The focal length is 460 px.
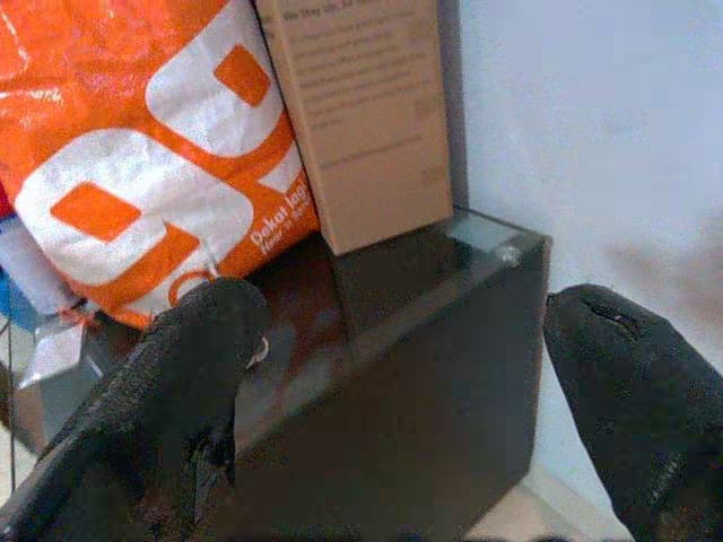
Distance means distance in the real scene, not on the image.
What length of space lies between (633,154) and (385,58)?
9.98 inches

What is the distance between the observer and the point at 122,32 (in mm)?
377

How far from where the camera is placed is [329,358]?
43.5 cm

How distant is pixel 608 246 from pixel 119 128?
49.6cm

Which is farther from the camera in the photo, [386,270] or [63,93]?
[386,270]

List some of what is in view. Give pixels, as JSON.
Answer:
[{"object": "ring", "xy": [258, 353]}]

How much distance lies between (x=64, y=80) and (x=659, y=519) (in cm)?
46.4

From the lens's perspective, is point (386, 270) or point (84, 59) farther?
point (386, 270)

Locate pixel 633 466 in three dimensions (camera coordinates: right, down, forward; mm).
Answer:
(42, 31, 72)

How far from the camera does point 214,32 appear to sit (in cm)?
41.4

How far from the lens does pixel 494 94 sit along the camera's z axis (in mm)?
506

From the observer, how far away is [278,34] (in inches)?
16.58

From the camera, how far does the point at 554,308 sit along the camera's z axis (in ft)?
0.315

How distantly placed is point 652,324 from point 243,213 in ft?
1.523

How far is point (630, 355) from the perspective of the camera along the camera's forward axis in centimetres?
7.2

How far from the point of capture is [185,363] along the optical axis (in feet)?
0.229

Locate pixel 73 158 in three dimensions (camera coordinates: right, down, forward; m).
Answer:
(-0.256, -0.098, 0.403)
